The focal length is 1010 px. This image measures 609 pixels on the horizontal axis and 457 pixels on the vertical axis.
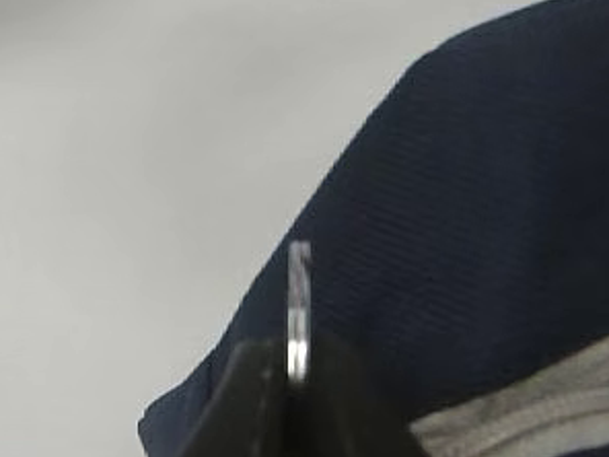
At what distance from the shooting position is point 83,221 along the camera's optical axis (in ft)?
1.342

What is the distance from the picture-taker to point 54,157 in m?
0.429

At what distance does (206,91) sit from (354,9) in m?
0.107

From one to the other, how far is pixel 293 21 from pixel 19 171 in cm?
17.0

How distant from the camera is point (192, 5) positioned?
1.680ft

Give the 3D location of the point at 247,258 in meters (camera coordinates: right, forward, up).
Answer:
(-0.023, 0.410, -0.012)

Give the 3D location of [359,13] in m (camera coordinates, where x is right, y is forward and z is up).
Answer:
(0.029, 0.529, 0.114)

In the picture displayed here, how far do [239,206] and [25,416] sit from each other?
12.6 centimetres

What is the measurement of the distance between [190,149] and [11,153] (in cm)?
7.6

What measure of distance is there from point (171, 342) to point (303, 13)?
216 millimetres

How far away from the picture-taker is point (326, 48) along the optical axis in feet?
1.662

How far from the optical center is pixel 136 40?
0.487 metres

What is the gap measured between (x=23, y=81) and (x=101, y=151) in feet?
0.181

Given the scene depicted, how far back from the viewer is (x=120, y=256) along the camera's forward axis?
1.317 ft

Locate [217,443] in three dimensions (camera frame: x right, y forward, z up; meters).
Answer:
(-0.008, 0.092, -0.020)

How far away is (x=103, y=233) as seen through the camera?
407mm

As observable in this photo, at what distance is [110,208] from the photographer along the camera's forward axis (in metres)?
0.416

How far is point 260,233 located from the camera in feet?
1.379
